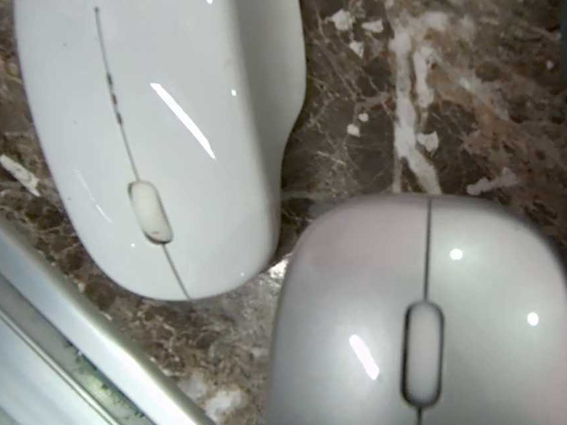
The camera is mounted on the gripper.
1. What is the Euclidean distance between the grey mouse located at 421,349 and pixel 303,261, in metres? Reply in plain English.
Straight-line distance, the grey mouse located at 421,349 to pixel 303,261: 0.026 m.
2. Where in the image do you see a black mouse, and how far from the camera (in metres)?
The camera can't see the black mouse from here.
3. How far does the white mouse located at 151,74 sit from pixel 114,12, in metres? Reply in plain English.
As the crow flies, pixel 114,12 to the white mouse located at 151,74 is 0.015 m.
